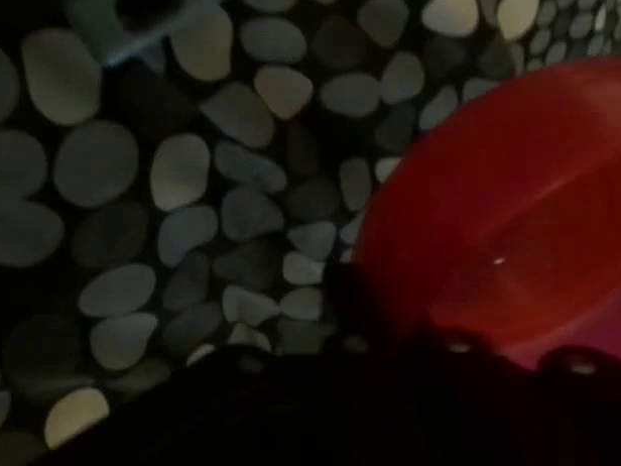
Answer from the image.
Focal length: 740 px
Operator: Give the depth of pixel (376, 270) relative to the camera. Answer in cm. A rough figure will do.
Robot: 16 centimetres
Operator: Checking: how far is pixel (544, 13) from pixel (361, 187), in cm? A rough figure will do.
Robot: 10 centimetres
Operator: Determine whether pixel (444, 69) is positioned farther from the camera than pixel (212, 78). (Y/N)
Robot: Y
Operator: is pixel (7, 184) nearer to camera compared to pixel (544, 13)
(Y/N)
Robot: Y
